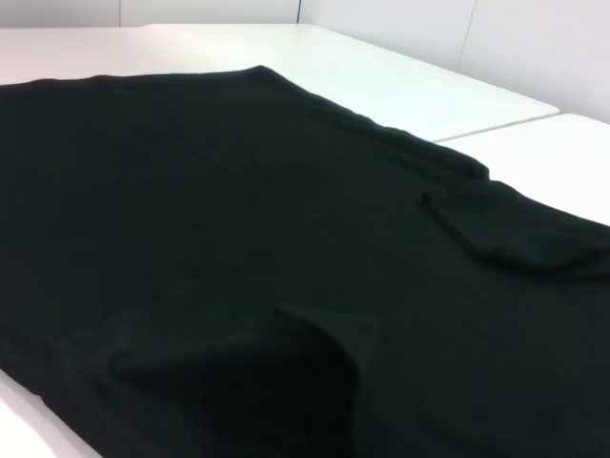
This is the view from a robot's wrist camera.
proximity winner the spot at pixel (392,182) vs the spot at pixel (59,225):
The spot at pixel (59,225).
distance camera to the spot at pixel (231,185):
48.3 centimetres.
est. distance the spot at pixel (51,370) to the spot at pixel (368,48):
94.6 centimetres.
farther object (the spot at pixel (427,340) | the spot at pixel (164,387)):
The spot at pixel (427,340).
more distant: the spot at pixel (368,48) or the spot at pixel (51,370):
The spot at pixel (368,48).
3D dist the spot at pixel (59,225) to the spot at pixel (427,340):
24.8 centimetres.
